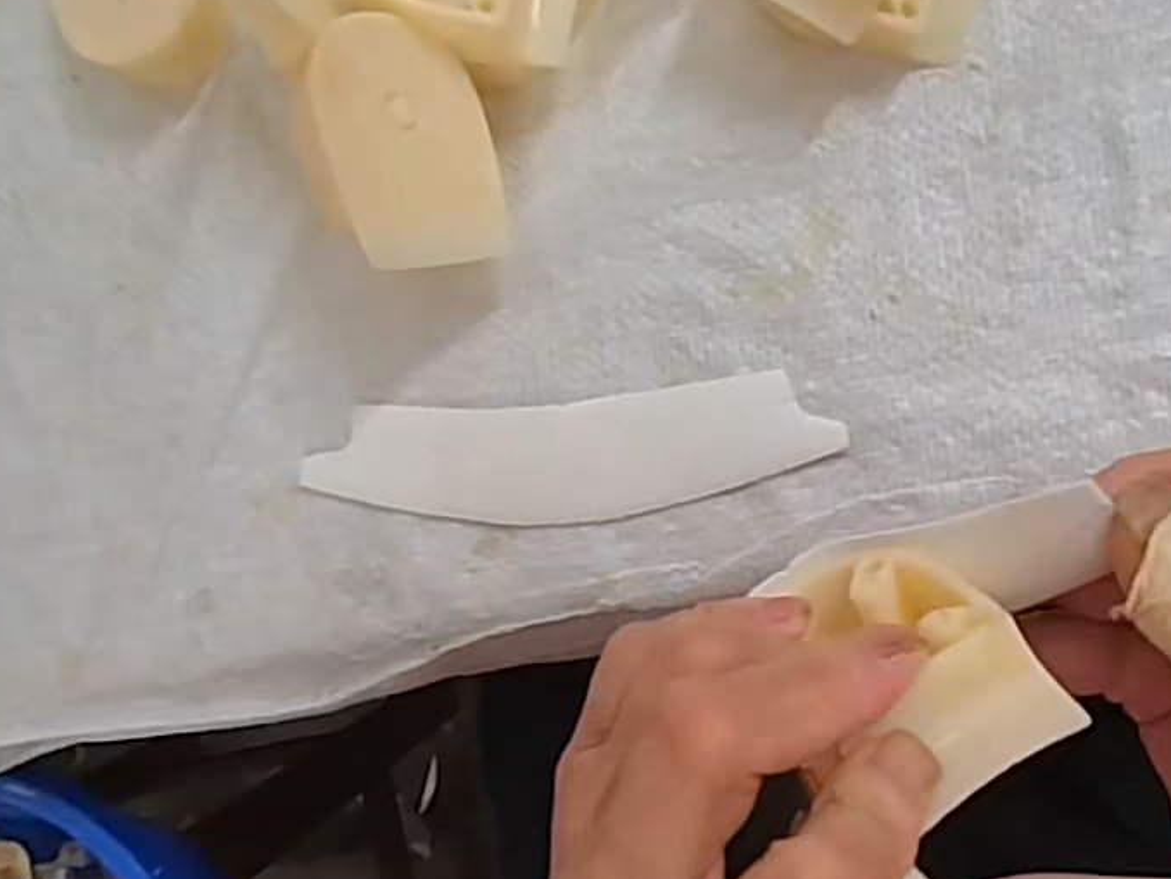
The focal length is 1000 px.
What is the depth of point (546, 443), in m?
0.290
